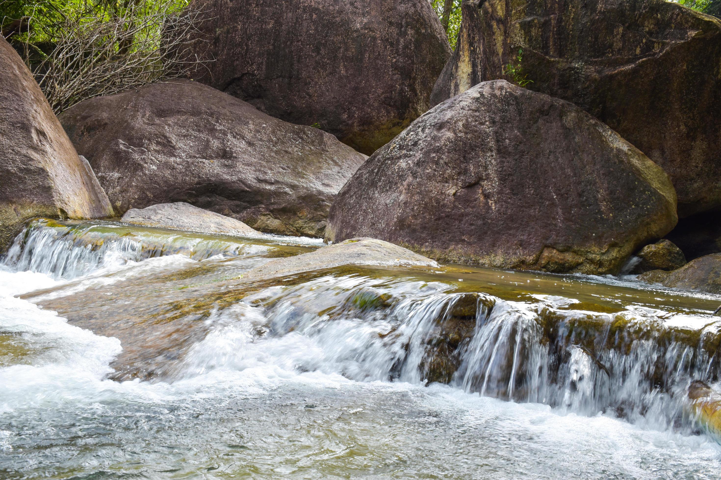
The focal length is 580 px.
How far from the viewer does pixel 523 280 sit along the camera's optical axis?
4266mm

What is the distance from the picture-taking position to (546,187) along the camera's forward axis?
5.71 meters

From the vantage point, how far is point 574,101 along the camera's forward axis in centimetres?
628

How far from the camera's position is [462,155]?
586cm

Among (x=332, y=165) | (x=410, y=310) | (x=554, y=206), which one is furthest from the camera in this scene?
(x=332, y=165)

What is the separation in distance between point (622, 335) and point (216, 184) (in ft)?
22.9

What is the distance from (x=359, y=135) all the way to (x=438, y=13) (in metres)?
12.9

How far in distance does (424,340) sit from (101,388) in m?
1.50

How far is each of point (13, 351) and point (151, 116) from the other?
693 centimetres

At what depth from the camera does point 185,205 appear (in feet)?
27.1

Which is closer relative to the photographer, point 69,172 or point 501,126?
point 501,126

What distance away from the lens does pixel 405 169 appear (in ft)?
19.6

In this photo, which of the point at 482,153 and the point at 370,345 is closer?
the point at 370,345

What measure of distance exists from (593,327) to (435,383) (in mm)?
778

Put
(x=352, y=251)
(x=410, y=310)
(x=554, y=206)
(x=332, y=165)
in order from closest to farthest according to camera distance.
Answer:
(x=410, y=310)
(x=352, y=251)
(x=554, y=206)
(x=332, y=165)

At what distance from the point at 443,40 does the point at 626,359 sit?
9.56 meters

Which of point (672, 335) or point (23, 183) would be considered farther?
point (23, 183)

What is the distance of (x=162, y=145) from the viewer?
885cm

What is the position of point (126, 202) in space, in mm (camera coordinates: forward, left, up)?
(8398, 3358, 537)

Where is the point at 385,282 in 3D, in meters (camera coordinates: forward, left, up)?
(3.52, -0.15, -0.26)

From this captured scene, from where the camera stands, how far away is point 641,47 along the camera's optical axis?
5973mm

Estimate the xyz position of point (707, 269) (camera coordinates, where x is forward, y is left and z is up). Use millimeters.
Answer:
(4883, -2895, -249)

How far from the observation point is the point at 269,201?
8.77 metres
